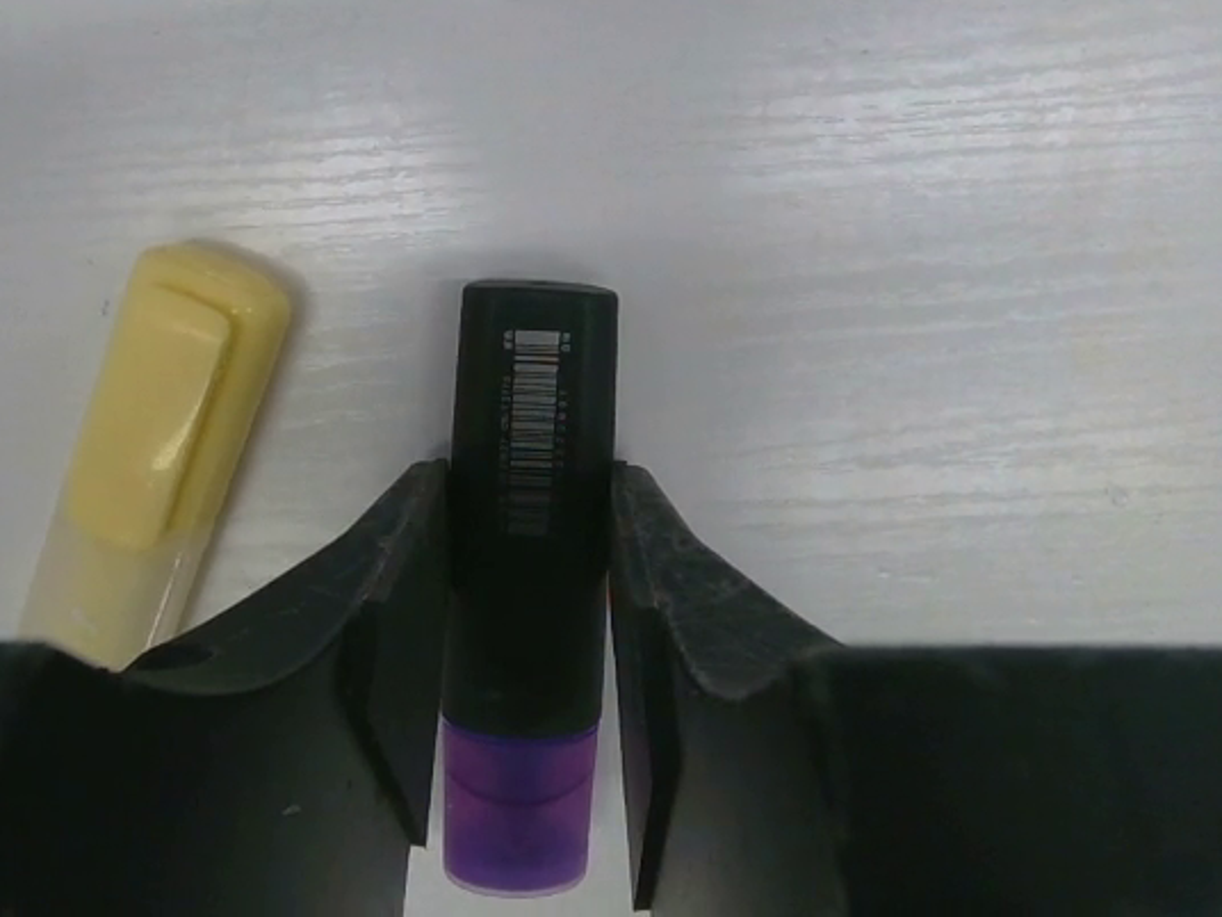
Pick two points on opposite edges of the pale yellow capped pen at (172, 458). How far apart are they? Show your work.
Actual size ~ 2.3 cm
Edges: (80, 428), (233, 479)
Size in pixels = sqrt((233 - 80)**2 + (479 - 428)**2) = 161 px
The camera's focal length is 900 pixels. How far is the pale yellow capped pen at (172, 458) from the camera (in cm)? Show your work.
Distance from the camera = focal length * actual size / size in pixels = 900 * 2.3 / 161 = 12.9 cm
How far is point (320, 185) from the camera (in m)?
0.135
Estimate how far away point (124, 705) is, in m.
0.042
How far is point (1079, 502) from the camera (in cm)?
15.2
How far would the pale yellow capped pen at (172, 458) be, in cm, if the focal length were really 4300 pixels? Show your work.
Distance from the camera = focal length * actual size / size in pixels = 4300 * 2.3 / 161 = 61.4 cm
